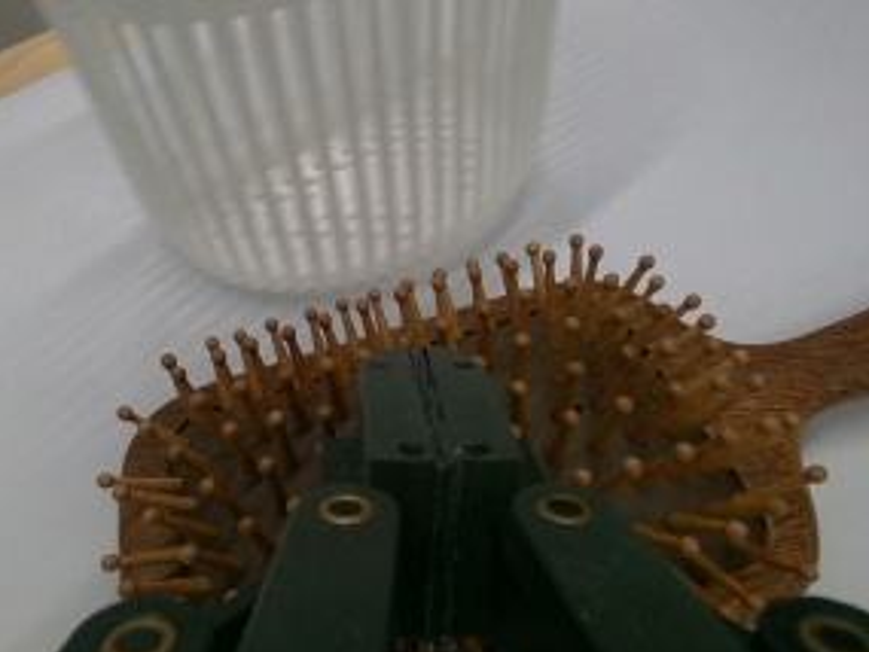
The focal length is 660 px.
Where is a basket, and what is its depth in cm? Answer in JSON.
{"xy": [312, 135], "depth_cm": 14.0}
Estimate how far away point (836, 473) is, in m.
0.139
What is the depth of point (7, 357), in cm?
18.5
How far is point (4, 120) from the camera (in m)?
0.265
